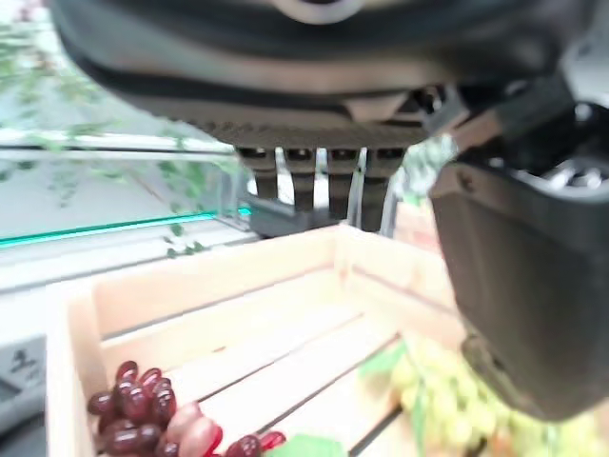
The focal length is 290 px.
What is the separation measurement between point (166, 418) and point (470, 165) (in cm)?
31.0

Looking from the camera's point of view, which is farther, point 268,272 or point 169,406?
point 268,272

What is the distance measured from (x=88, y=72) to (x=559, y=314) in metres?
0.112

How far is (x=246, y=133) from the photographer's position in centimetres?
7.1

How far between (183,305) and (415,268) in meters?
0.285

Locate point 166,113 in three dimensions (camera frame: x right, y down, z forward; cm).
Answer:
(-3.3, -2.6, 6.2)

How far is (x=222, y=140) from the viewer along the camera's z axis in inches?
3.03

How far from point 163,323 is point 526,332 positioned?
34.5 cm

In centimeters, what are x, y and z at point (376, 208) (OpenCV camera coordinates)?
(2.7, -1.3, 13.5)

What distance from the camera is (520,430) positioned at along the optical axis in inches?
8.84

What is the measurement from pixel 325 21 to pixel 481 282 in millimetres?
74

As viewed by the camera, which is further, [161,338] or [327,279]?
[327,279]

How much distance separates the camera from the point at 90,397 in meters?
0.259

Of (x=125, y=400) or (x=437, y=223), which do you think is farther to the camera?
(x=125, y=400)

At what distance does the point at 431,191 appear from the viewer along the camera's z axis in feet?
0.275

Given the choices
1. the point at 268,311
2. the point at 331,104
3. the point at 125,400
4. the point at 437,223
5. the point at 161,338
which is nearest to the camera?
the point at 331,104

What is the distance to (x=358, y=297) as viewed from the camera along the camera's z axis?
0.452 m

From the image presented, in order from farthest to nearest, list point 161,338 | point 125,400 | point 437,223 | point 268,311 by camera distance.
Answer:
point 268,311 → point 161,338 → point 125,400 → point 437,223

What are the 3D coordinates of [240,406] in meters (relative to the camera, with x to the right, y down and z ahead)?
(-0.077, 0.167, 0.285)

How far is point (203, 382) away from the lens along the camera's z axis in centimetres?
31.1

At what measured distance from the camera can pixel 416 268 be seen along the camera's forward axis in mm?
370

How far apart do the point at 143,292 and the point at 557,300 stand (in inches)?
13.44

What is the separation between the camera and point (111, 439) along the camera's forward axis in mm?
228
